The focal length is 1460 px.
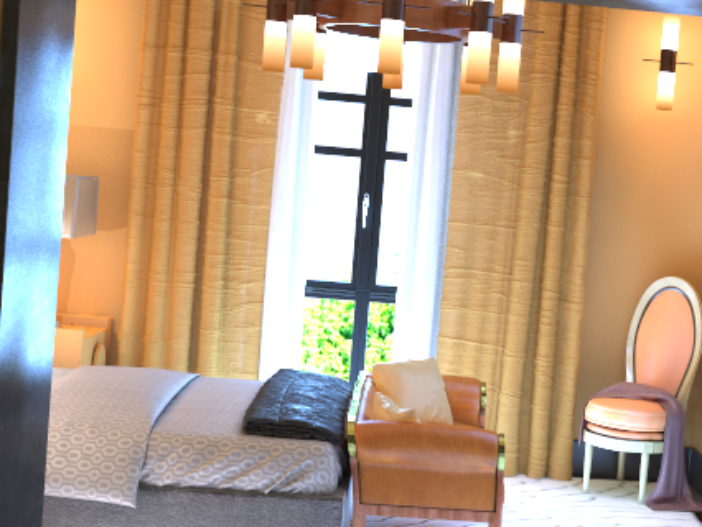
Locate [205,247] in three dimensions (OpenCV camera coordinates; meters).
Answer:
(-0.75, -0.08, 7.80)

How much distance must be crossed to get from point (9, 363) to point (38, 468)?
1.71 ft

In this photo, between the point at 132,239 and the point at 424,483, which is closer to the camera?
the point at 424,483

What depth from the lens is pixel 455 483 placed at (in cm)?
569

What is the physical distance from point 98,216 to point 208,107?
848mm

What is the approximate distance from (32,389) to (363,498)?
6.29 feet

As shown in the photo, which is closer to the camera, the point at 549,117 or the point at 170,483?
the point at 170,483

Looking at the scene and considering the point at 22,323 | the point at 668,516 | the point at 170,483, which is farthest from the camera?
the point at 668,516

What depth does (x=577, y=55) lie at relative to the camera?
7649mm

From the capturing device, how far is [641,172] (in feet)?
25.8

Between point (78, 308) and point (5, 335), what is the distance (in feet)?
14.0

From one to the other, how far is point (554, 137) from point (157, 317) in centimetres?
228

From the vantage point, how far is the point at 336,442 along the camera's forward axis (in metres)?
5.68

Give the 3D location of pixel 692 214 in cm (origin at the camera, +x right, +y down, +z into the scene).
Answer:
(187, -27, 788)

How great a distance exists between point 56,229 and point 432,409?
3002 millimetres

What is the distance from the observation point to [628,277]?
26.0ft

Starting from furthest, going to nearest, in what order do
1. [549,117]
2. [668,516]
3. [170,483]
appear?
[549,117] > [668,516] > [170,483]

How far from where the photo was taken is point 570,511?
23.1 feet

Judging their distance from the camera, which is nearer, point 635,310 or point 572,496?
point 572,496

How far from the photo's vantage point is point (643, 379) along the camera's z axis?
771cm

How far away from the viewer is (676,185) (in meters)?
7.87

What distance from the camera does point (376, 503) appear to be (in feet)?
18.7

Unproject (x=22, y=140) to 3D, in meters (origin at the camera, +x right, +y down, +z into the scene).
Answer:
(-0.82, -0.31, 3.82)
